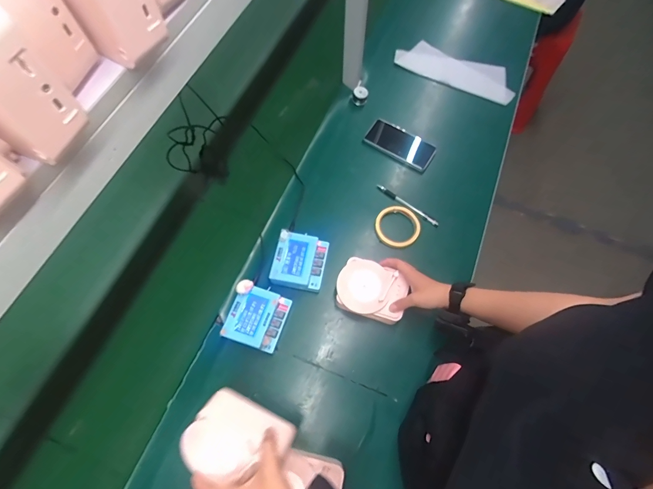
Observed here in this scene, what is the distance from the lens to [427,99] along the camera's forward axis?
86.7cm

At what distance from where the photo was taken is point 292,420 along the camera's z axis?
1.933 feet

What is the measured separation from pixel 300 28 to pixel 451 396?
2.763 ft

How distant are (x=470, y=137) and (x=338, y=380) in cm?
66.1

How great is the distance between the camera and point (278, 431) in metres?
0.449

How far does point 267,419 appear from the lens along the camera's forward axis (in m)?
0.460

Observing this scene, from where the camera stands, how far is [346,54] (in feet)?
2.605

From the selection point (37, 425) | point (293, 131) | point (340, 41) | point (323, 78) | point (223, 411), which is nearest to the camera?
point (223, 411)

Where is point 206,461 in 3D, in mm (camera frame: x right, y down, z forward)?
(-158, 286, 447)

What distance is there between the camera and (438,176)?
30.77 inches

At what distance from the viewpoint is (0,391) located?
27.31 inches

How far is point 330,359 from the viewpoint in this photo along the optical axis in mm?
624

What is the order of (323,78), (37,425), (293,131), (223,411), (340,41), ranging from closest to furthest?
(223,411) < (37,425) < (340,41) < (323,78) < (293,131)

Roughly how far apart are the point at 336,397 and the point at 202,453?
0.240 metres

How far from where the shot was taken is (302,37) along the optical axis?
0.825 meters

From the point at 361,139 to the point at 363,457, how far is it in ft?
2.131

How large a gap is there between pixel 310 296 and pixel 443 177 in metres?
0.418

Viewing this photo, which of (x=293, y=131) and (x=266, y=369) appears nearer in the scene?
(x=266, y=369)

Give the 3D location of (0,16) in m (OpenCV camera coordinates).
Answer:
(-0.172, -0.121, 0.181)

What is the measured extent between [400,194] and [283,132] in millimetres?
504

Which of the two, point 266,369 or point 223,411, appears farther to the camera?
point 266,369

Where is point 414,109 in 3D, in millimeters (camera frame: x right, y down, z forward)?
(231, -353, 871)

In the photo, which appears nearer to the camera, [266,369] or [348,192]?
[266,369]
